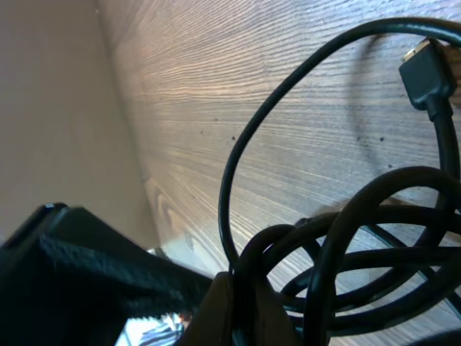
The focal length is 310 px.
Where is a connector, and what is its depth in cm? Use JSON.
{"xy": [428, 78], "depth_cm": 11.3}
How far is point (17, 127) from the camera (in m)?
0.644
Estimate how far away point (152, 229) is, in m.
0.849
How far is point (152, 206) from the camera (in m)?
0.802
